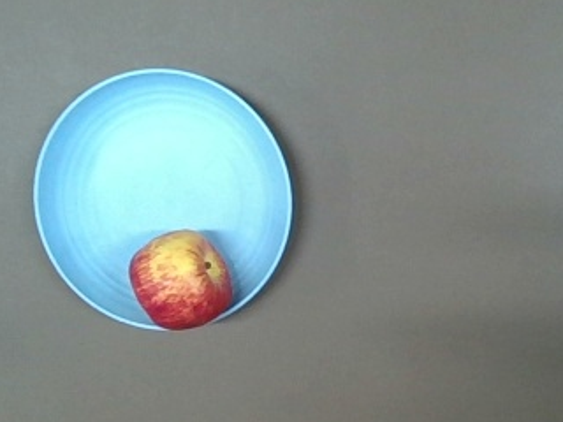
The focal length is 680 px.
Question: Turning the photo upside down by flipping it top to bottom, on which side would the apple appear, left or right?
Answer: Left.

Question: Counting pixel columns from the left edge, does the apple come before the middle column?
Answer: Yes.

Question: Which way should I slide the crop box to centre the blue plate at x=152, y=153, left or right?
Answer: Left.

